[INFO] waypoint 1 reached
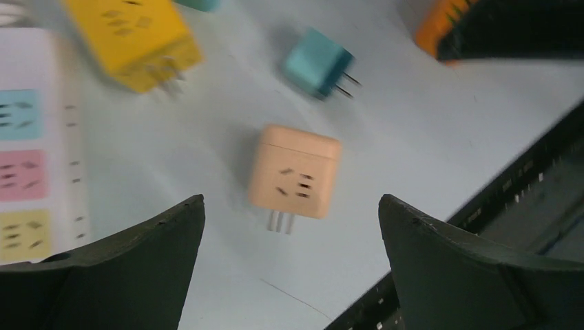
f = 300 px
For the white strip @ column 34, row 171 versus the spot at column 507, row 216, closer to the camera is the white strip @ column 34, row 171.
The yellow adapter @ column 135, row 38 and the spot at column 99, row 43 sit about 21 mm from each other.
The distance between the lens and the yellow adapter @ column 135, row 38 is 184 mm.
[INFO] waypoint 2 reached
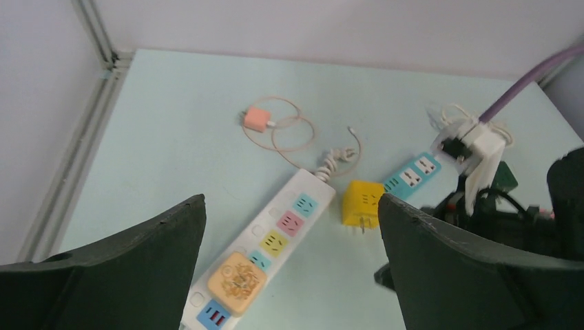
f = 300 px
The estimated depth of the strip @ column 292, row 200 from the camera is 494 mm.
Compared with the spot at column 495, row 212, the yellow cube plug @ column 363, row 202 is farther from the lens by 225 mm.
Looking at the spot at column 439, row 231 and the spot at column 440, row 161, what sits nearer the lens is the spot at column 439, row 231.
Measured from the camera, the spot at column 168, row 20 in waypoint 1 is 188 mm away.
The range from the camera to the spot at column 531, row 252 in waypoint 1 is 283 mm.
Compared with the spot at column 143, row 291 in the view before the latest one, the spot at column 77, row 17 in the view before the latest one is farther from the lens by 91 mm.
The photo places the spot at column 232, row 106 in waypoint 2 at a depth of 635 mm.
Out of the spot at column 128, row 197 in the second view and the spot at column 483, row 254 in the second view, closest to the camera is the spot at column 483, row 254 in the second view.
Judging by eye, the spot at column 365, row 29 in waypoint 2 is 699 mm from the camera.
